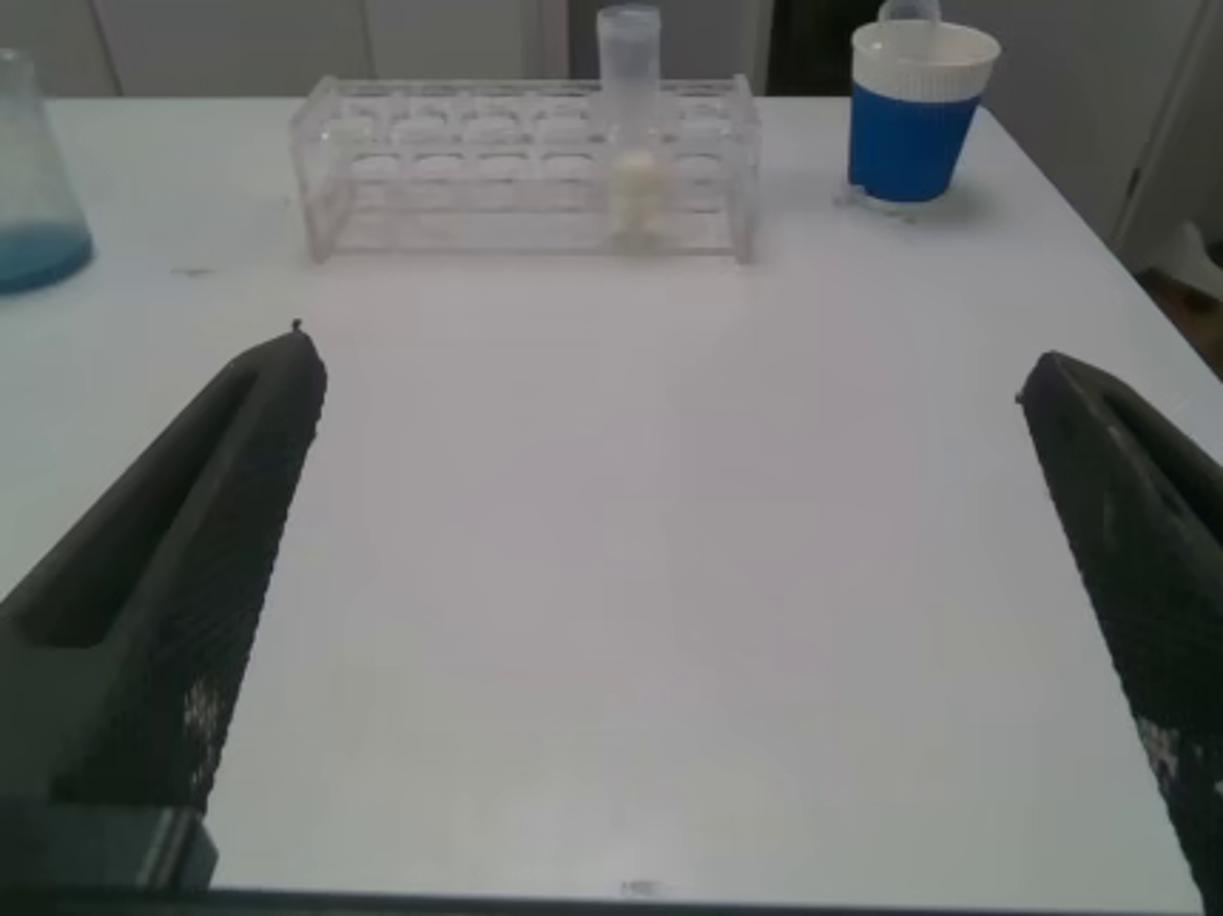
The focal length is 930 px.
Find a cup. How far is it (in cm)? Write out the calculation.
Location: (922, 66)
Edges: (853, 78), (968, 121)
Apparent size = sqrt((968 - 853)^2 + (121 - 78)^2) = 123 px
Actual size: about 6.6 cm
Distance from the camera = focal length * actual size / apparent size = 930 * 6.6 / 123 = 49.9 cm
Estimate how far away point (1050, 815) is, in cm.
25.7
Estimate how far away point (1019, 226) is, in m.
0.524
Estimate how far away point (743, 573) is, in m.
0.327
